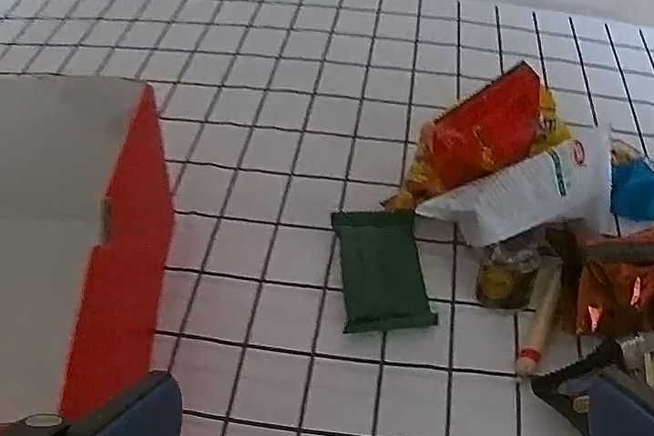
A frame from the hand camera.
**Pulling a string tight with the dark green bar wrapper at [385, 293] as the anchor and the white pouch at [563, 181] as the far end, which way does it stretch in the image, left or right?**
Right.

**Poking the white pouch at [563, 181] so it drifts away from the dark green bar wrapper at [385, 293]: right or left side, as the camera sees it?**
Left.

